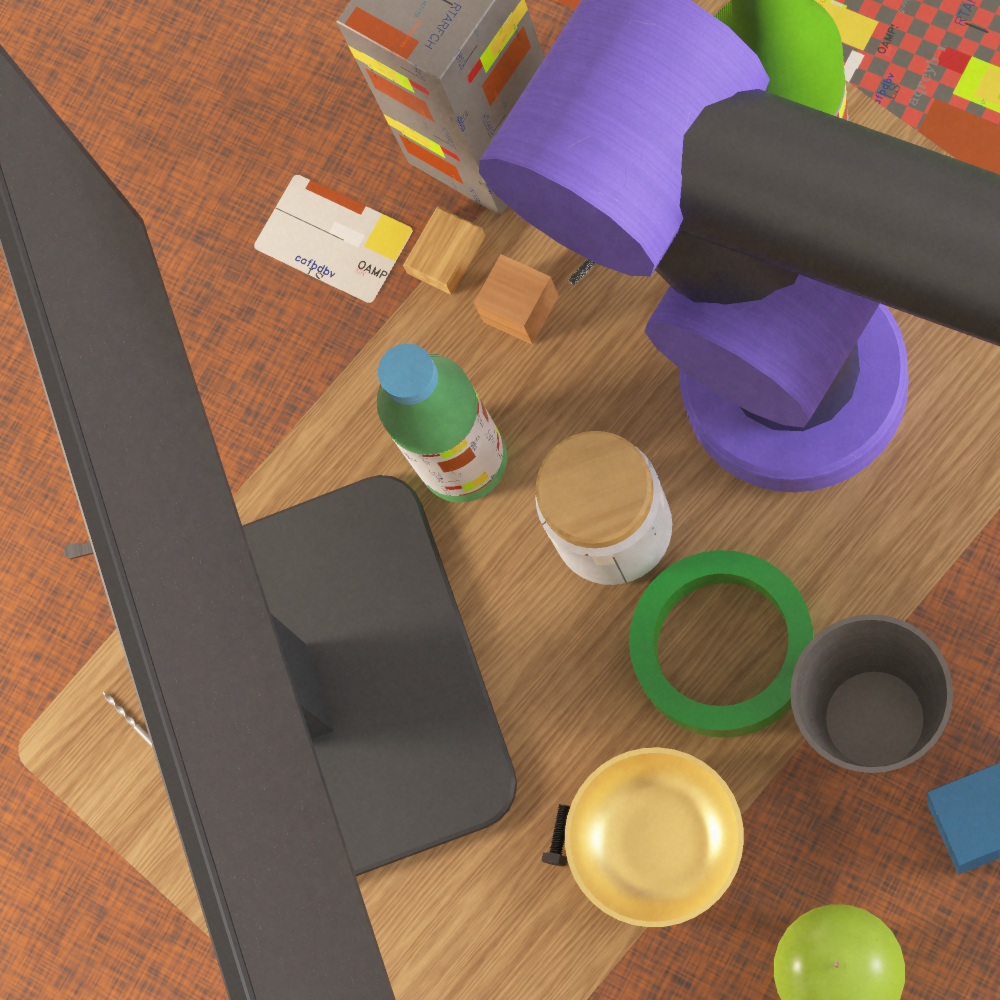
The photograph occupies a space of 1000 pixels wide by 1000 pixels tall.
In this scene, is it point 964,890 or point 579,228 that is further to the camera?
point 964,890

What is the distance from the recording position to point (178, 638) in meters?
1.08

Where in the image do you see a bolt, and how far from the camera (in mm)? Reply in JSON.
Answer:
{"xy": [558, 839], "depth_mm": 1419}

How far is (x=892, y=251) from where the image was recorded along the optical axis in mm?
1175

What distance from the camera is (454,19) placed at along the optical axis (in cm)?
135.2

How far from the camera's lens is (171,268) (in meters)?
1.56

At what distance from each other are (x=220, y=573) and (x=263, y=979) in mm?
284

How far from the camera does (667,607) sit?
1.44m

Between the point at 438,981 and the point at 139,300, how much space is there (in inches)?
16.51

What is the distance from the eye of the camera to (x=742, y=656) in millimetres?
1438

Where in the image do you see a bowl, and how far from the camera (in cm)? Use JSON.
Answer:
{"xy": [654, 837], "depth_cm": 141.5}

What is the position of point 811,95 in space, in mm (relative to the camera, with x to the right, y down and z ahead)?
(162, -210, 1313)

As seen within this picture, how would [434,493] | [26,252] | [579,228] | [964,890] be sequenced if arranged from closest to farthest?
[26,252]
[579,228]
[964,890]
[434,493]

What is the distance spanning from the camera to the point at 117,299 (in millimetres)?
1241

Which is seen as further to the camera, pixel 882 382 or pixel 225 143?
pixel 225 143

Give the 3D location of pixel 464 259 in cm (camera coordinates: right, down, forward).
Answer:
(-2.1, -14.4, 151.5)

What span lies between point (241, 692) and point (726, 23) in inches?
16.72

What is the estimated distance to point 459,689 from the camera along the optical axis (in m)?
1.45

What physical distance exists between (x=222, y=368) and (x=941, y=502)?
43.9 cm
